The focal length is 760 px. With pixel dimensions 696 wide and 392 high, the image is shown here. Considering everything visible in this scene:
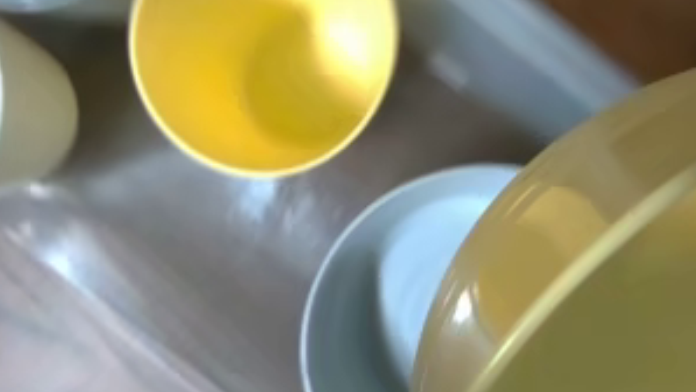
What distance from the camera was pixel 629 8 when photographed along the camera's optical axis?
0.293 m

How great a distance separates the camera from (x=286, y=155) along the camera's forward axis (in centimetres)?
24.6

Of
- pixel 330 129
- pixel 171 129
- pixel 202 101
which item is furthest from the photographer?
pixel 330 129

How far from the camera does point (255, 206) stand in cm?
30.5

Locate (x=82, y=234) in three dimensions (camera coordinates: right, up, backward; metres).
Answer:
(-0.105, -0.015, -0.310)

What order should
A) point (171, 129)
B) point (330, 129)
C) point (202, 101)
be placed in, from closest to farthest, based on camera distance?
point (171, 129)
point (202, 101)
point (330, 129)

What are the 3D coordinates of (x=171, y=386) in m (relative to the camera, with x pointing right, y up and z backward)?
(-0.070, -0.077, -0.311)

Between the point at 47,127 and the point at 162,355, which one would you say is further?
the point at 162,355

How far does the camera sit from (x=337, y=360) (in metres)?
0.295

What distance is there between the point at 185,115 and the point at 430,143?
10.5cm

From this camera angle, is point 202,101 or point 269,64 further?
point 269,64

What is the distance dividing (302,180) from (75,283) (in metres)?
0.100

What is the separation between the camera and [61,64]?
0.307 metres

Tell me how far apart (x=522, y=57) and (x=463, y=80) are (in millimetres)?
25

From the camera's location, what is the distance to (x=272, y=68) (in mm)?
296

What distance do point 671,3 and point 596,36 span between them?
33 mm

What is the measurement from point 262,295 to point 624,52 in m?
0.174

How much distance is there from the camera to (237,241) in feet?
1.005

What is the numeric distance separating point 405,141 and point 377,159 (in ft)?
0.044

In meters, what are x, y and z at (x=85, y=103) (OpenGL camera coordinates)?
(-0.103, 0.037, -0.307)

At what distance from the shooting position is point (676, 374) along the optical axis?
133 millimetres

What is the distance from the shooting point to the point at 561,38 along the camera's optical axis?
0.295m
